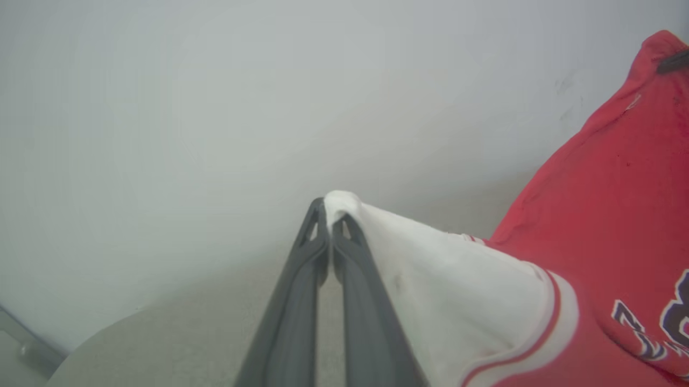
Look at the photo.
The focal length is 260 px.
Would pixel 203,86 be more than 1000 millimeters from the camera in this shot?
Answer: no
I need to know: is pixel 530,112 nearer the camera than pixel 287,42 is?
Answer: no
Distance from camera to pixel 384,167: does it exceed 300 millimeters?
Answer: yes
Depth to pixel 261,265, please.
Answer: 408 millimeters
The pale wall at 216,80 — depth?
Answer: 455 millimeters
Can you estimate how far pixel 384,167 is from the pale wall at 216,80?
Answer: 373 millimeters
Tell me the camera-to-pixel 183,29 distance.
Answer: 415 millimeters
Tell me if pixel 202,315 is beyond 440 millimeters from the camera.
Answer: no
